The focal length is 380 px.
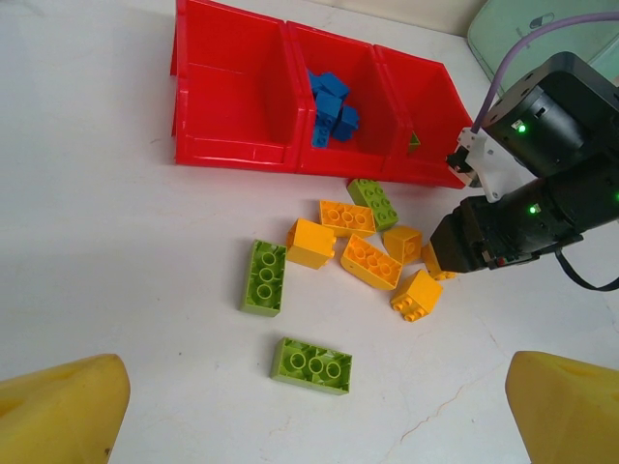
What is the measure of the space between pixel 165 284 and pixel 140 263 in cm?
2.8

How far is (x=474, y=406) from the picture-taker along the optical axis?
0.38m

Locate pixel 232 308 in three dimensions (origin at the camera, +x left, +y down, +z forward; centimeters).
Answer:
(6.7, 6.7, 33.0)

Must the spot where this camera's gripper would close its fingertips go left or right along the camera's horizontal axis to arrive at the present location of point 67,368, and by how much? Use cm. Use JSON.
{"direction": "left", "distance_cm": 5.6}

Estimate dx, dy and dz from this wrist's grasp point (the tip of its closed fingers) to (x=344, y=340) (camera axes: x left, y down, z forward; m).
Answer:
(-0.031, 0.068, 0.263)

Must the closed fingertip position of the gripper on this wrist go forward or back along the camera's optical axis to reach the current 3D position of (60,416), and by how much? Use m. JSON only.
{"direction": "back", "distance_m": 0.022}

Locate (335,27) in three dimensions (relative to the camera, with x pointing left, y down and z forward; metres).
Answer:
(-0.042, -0.337, 0.623)

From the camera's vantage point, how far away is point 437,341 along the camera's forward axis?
397 mm

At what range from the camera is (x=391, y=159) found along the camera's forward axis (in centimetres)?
43.6

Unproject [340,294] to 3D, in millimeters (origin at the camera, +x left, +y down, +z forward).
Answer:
(-31, 62, 379)

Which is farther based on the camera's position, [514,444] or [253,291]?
[514,444]

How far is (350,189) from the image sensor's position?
446 mm

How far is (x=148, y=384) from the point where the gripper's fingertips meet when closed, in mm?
235

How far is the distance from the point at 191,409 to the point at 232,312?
0.266 ft

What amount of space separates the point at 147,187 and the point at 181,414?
200 millimetres

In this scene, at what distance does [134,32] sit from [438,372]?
1.669 feet

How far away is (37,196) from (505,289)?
0.51 m

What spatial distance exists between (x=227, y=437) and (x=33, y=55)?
0.41m

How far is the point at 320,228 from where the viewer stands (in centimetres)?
36.9

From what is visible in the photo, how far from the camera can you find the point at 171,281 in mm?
321

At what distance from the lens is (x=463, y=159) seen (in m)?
0.38

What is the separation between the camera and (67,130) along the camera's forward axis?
0.35 metres

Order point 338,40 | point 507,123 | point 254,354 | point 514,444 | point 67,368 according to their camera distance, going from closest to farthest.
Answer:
point 67,368 → point 507,123 → point 254,354 → point 514,444 → point 338,40

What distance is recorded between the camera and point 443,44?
0.75 metres

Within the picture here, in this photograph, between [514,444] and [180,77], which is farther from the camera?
[514,444]

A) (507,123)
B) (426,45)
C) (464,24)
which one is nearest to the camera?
(507,123)

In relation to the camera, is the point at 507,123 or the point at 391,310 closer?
the point at 507,123
